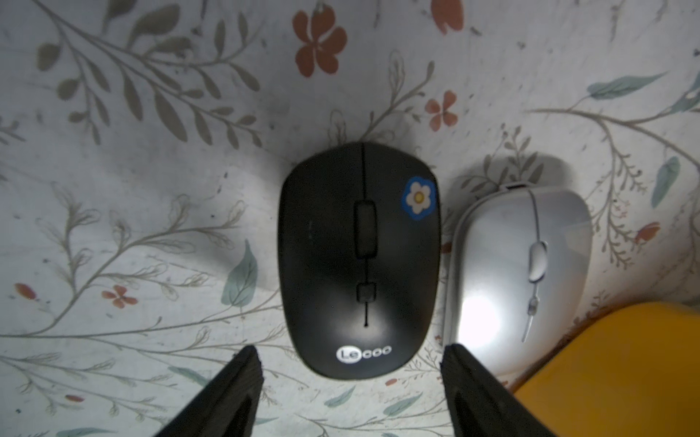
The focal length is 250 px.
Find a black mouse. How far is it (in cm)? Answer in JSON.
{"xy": [358, 226], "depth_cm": 7.6}
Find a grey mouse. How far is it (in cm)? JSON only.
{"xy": [521, 241], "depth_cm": 9.0}
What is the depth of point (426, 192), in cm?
7.8
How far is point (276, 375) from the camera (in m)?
0.138
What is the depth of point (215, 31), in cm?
6.8
